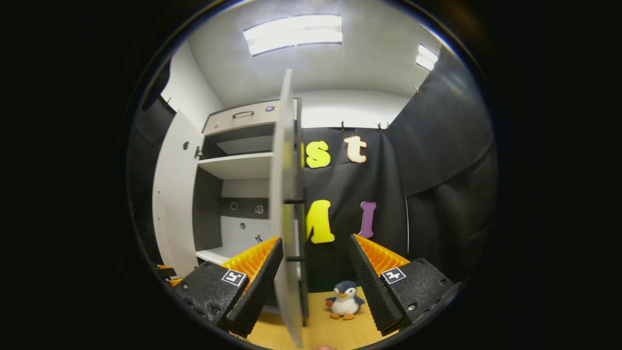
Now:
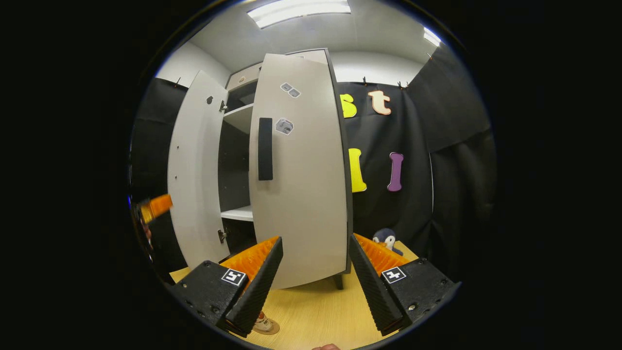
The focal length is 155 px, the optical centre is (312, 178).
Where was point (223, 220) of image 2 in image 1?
[198, 259]
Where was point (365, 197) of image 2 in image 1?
[335, 245]
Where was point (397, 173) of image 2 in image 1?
[368, 222]
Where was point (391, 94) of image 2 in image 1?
[369, 138]
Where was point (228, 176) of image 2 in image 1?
[201, 221]
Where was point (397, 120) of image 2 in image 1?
[372, 167]
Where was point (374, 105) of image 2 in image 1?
[349, 153]
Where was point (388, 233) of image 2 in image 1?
[349, 285]
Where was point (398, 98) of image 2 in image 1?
[376, 142]
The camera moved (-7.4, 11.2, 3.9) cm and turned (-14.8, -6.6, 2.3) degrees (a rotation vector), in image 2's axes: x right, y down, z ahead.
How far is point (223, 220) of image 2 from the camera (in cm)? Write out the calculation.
Match in image 1: (198, 259)
Lens distortion: too large to triangulate
Estimated depth ≈ 61.1 cm
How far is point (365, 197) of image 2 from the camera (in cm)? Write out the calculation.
Match in image 1: (335, 245)
Lens distortion: too large to triangulate
Estimated depth ≈ 99.9 cm
